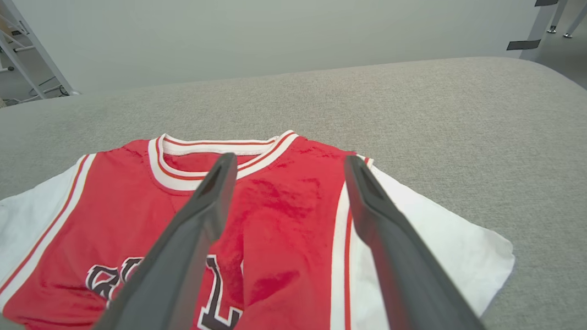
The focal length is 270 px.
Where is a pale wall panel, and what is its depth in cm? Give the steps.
Pixel: (259, 6)
Edges: (22, 15), (536, 15)
Apparent span = 536 − 22 = 514 px
Actual span ≈ 117.3 cm
Depth = focal length × actual span ÷ apparent span = 270 × 117.3 ÷ 514 = 61.6 cm
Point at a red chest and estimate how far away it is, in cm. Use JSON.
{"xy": [111, 198], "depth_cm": 25.8}
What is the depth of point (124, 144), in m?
0.332
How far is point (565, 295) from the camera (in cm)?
16.3
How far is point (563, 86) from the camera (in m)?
0.332
